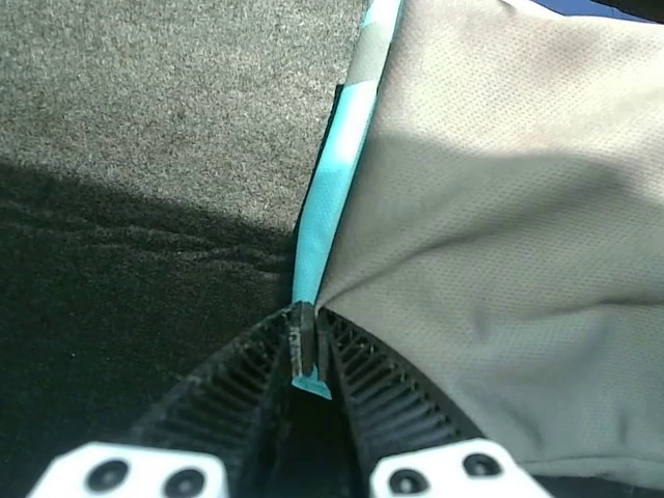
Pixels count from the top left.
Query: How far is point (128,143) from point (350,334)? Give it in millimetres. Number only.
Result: 142
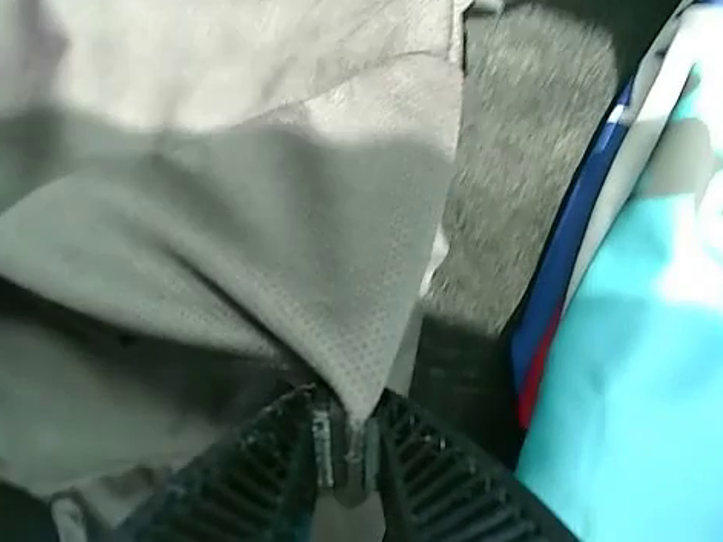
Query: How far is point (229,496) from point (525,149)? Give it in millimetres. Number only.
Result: 195
